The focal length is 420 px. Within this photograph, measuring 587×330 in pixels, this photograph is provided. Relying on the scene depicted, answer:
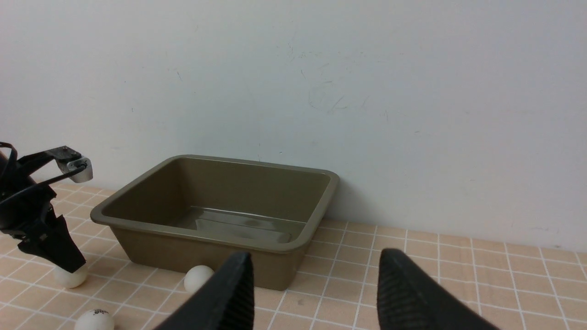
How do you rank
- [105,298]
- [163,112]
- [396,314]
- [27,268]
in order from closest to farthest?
[396,314]
[105,298]
[27,268]
[163,112]

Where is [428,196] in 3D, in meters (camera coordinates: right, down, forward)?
(0.198, 0.038, 0.655)

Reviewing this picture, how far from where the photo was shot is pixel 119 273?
1.918 feet

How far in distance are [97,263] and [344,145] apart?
1.331 ft

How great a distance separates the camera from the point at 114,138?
77.6cm

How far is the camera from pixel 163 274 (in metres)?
0.583

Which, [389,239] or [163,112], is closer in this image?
[389,239]

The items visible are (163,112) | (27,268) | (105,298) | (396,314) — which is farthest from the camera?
(163,112)

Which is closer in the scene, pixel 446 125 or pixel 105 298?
pixel 105 298

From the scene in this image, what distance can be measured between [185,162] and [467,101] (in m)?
0.461

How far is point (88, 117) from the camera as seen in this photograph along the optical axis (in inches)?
30.36

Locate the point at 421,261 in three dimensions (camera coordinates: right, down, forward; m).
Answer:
(0.174, 0.129, 0.607)

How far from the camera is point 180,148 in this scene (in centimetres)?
74.5

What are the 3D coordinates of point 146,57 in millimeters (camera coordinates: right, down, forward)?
(-254, -188, 682)

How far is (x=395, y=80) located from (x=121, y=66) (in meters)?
0.453

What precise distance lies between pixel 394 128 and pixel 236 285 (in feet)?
1.829

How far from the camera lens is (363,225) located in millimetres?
698

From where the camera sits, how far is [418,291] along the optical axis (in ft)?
0.295

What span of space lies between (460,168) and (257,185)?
0.323 metres

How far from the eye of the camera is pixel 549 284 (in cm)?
55.8

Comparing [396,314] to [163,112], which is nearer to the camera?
[396,314]

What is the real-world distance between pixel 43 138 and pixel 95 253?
33.8 centimetres

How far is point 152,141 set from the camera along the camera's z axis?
75.5 cm
